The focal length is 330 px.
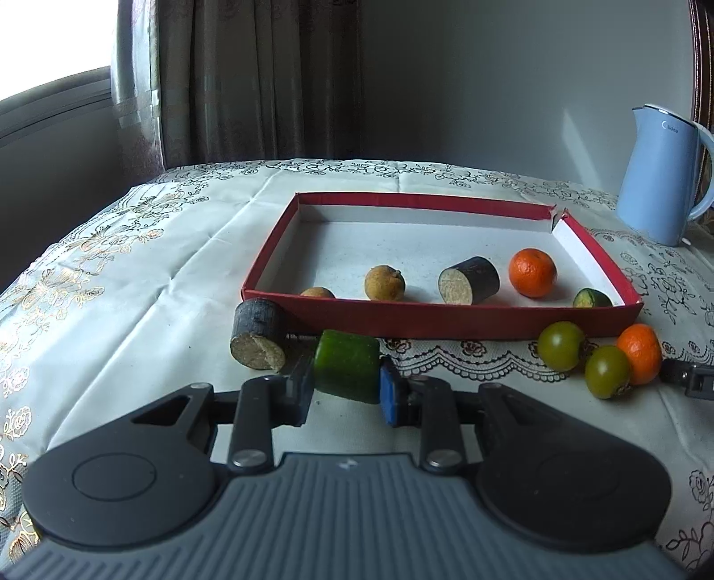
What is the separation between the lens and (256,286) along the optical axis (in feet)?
0.77

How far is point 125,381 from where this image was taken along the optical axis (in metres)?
0.18

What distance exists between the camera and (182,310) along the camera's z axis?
24.2 centimetres

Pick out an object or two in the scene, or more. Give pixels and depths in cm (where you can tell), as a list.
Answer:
- red tray [429,318]: 20.5 cm
- orange [641,355]

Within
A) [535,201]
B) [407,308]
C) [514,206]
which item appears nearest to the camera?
[407,308]

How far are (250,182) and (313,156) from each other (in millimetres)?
743

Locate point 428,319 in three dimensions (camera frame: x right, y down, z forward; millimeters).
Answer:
(51, 23, 205)

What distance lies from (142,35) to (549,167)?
1248 mm

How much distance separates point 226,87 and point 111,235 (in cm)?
53.6

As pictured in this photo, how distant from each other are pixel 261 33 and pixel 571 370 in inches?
38.60

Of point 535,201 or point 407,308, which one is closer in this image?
point 407,308

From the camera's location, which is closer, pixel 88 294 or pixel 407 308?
pixel 407 308

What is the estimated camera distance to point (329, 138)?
3.856 feet

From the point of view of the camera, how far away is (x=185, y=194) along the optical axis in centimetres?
47.8

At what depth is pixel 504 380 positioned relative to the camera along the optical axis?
7.43 inches

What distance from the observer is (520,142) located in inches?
37.72

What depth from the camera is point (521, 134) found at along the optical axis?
37.03 inches

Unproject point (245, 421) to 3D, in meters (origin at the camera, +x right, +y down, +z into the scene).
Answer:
(-0.025, 0.035, 0.075)
